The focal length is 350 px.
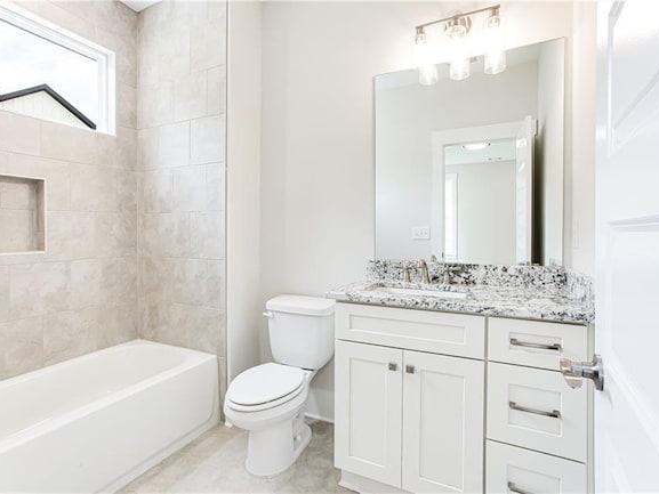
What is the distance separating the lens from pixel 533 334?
4.06 ft

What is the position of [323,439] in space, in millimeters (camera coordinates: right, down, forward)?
(-33, 1123, 2054)

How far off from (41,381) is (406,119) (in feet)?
8.10

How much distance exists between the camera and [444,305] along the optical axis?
136 centimetres

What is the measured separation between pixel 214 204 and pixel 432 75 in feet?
4.80

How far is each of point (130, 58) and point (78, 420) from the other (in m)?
2.32

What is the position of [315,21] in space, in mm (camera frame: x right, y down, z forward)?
(-85, -1404, 2193)

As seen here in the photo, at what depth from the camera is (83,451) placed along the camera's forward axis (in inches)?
58.3

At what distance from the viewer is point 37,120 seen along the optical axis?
6.35ft

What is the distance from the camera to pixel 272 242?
7.88 feet

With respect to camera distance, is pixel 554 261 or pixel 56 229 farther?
pixel 56 229

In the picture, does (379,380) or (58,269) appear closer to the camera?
(379,380)

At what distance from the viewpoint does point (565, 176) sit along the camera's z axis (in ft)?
5.25

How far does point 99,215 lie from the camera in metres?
2.29

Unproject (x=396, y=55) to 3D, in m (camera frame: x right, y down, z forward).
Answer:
(0.38, -1.08, 1.98)

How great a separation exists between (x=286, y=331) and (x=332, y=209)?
789mm

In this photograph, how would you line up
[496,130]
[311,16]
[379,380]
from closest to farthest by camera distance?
[379,380]
[496,130]
[311,16]

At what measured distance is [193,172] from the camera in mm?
2296

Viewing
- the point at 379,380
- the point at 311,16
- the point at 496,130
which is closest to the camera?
the point at 379,380

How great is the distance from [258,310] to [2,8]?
2.20 meters

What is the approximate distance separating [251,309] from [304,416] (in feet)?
2.52

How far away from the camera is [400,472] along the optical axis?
4.79 feet

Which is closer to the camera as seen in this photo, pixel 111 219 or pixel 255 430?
pixel 255 430
